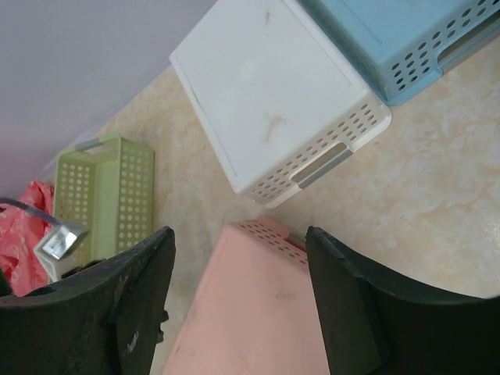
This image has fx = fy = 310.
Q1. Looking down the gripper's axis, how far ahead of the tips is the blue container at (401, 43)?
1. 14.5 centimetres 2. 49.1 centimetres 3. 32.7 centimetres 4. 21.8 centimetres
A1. 4

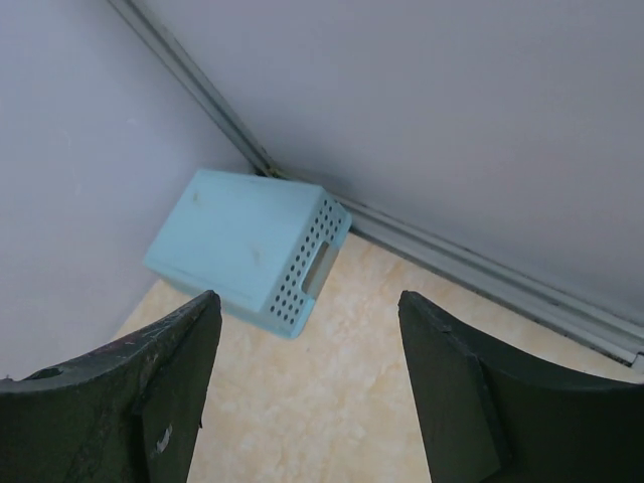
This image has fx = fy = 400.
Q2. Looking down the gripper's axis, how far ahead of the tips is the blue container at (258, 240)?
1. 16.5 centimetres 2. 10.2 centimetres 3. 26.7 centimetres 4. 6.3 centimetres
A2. 3

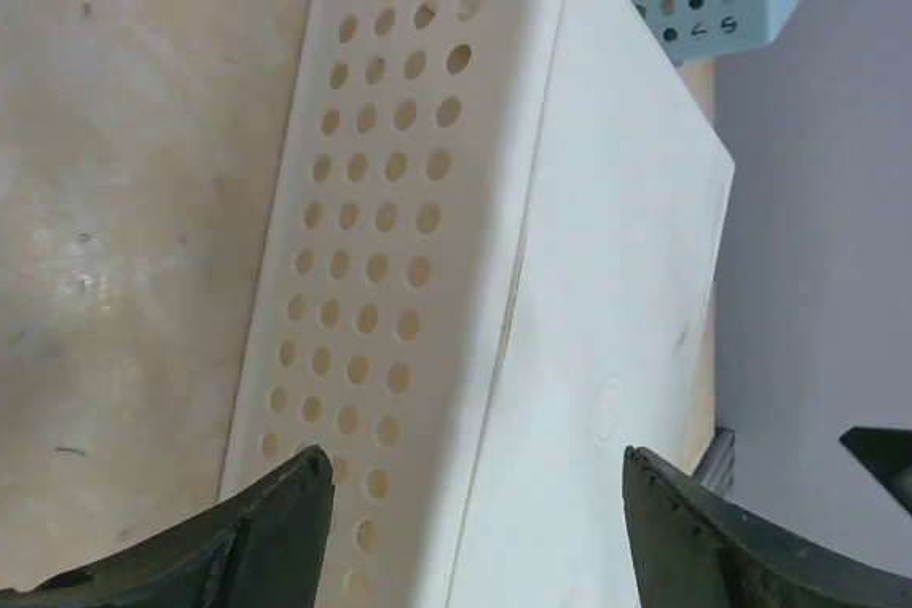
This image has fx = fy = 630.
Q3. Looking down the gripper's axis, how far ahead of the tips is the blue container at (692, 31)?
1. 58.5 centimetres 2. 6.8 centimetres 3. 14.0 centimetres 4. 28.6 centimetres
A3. 4

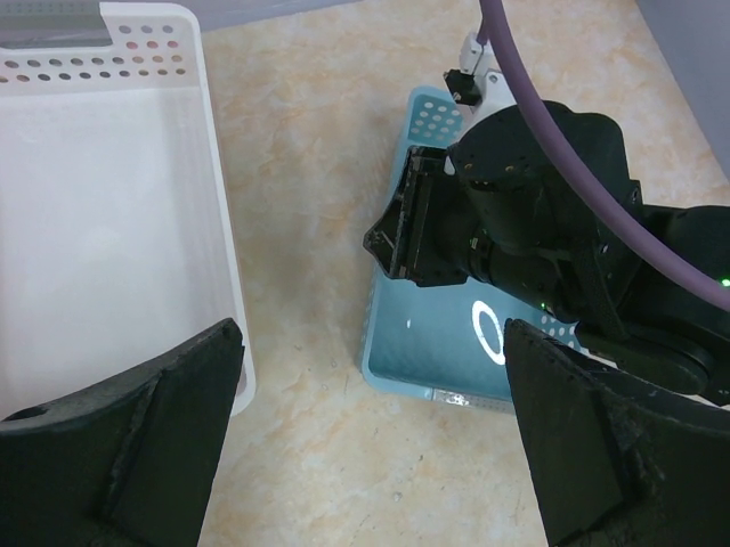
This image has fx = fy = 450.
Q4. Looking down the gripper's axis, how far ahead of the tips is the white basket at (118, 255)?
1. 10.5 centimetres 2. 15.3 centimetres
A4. 2

